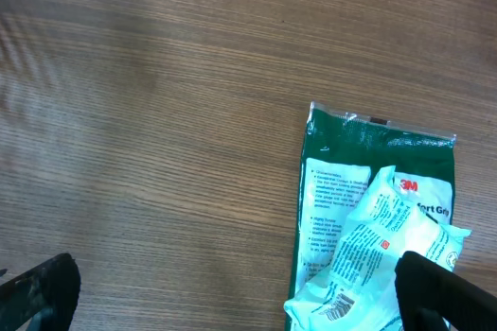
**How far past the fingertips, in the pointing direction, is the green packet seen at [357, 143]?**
157 mm

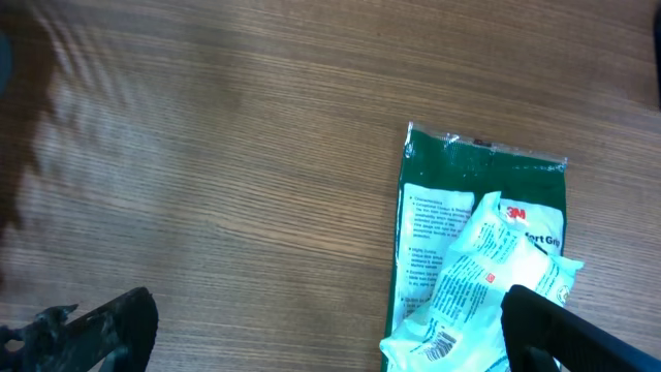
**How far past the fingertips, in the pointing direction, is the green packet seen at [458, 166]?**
157 mm

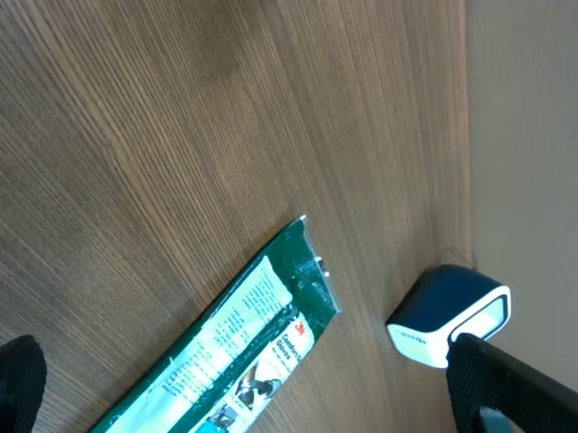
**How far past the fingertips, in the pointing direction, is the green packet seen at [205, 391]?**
129 mm

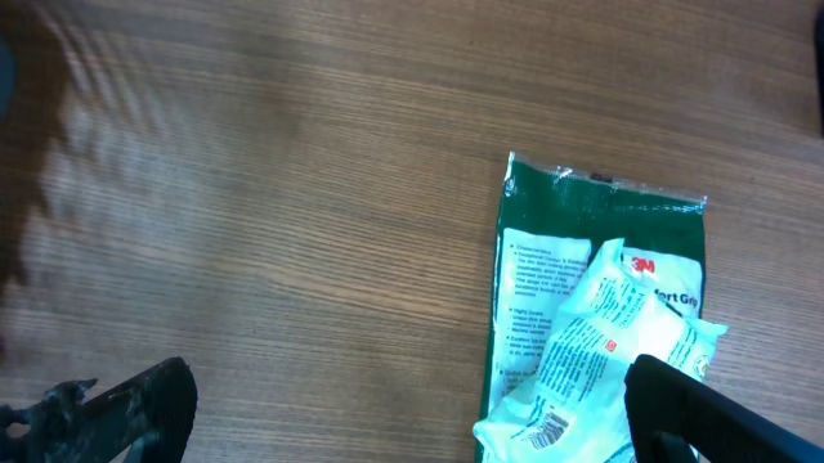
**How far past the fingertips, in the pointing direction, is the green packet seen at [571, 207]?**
158 mm

